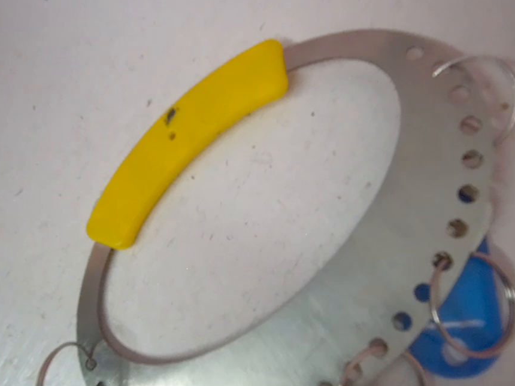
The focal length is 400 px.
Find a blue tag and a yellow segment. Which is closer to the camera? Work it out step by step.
Blue tag: at (472, 316), depth ≈ 9.7 cm
Yellow segment: at (249, 81), depth ≈ 12.5 cm
Comparison: 9.7 < 12.5
Closer: blue tag
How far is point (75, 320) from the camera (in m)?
0.133
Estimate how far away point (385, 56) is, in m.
0.118
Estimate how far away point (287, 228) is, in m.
0.118
